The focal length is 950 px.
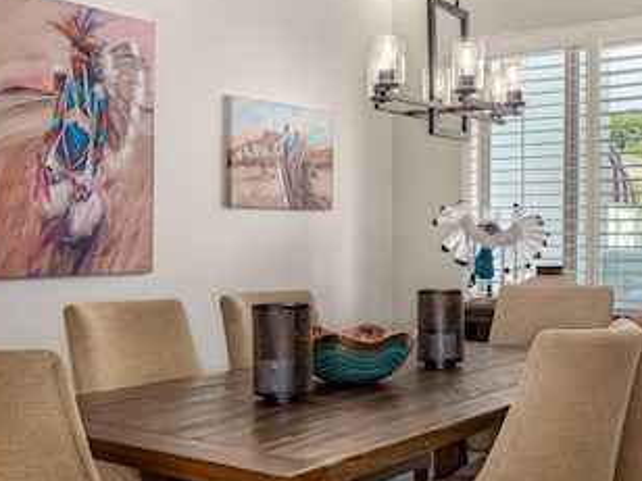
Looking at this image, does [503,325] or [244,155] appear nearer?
[503,325]

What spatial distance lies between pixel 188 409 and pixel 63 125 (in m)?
1.88

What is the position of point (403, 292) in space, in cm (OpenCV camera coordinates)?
(52, 33, 596)

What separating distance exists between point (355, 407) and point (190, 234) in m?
2.31

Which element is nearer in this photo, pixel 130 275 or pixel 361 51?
pixel 130 275

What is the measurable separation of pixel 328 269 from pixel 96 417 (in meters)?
3.29

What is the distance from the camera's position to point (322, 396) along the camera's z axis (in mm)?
2579

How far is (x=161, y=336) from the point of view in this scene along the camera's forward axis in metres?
3.03

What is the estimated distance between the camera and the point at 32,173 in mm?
3721

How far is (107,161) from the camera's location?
4.04 meters

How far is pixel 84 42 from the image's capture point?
395 cm

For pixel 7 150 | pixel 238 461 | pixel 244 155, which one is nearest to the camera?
pixel 238 461

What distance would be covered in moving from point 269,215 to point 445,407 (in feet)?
9.07

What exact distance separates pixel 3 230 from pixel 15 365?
220cm

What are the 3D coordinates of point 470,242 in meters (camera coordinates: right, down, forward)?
(0.80, 0.01, 5.08)

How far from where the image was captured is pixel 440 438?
7.06 ft

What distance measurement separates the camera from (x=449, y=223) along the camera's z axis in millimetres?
5030

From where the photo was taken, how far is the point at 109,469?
2.60 metres

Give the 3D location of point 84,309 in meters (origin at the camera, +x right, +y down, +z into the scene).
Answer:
(-0.70, 0.20, 2.80)

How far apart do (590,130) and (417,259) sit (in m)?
1.33

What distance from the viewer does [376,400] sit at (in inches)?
98.2

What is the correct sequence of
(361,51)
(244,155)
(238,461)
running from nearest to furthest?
(238,461), (244,155), (361,51)
